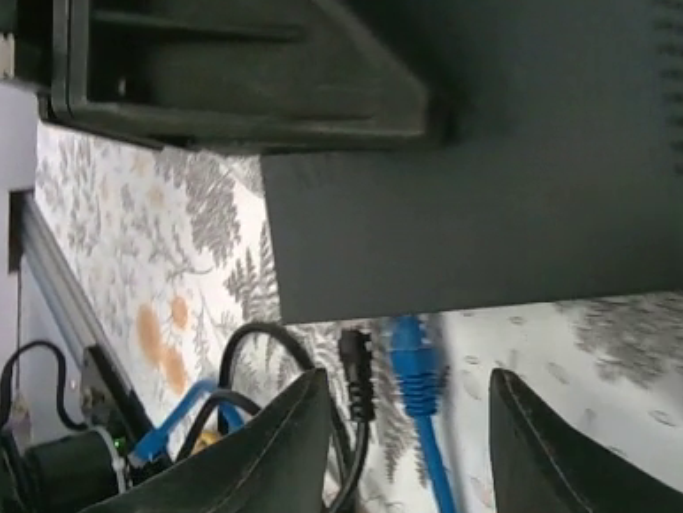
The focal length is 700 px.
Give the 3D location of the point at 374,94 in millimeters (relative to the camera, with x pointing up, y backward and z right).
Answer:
(38, -165, 8)

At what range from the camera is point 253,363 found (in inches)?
13.19

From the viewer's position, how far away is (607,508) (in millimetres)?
72

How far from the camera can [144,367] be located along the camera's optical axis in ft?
1.509

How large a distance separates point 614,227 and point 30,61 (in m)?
0.135

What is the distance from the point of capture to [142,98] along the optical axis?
17.9 centimetres

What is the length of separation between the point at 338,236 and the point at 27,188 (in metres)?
0.529

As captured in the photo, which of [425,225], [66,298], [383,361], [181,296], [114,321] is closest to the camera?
[425,225]

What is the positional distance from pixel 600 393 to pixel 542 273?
0.044m

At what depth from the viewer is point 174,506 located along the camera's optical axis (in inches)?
3.02

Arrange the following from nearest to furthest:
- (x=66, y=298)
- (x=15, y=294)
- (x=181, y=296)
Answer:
(x=181, y=296), (x=66, y=298), (x=15, y=294)

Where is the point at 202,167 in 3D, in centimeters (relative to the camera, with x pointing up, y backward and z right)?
(4.4, -35.8, -6.8)

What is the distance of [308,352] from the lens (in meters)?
0.294

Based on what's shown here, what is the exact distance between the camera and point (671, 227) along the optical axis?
0.132 metres

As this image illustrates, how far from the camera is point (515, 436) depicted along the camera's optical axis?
101 mm

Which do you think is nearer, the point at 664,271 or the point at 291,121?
the point at 664,271

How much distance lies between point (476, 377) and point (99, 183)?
357 millimetres

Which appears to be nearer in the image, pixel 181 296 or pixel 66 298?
pixel 181 296

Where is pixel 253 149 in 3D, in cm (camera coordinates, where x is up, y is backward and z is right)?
(3.1, -21.0, -2.5)

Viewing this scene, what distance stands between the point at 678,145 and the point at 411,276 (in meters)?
0.085

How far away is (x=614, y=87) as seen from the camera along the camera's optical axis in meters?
0.139

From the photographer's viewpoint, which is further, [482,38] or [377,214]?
[377,214]

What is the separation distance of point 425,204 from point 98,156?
357 millimetres
